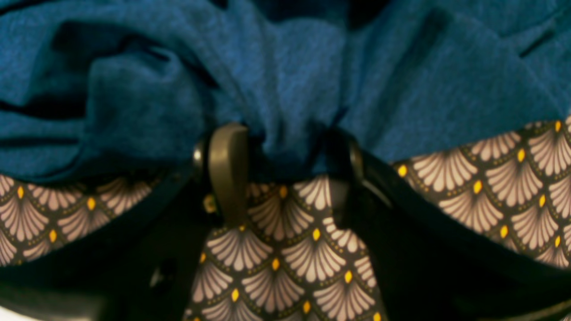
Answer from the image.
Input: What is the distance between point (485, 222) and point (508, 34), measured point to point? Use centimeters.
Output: roughly 8.9 cm
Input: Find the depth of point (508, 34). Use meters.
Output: Roughly 0.104 m from the viewpoint.
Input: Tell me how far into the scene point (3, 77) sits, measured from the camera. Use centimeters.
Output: 10.1 cm, roughly.
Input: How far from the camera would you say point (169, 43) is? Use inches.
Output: Roughly 3.8 in from the viewpoint.
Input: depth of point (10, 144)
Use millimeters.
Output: 104 mm.
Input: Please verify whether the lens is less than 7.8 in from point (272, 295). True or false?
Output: True.
